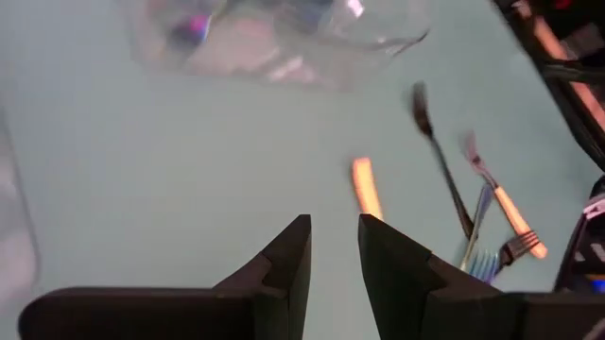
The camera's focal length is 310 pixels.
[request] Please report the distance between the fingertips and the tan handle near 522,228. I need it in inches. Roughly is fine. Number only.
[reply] 16
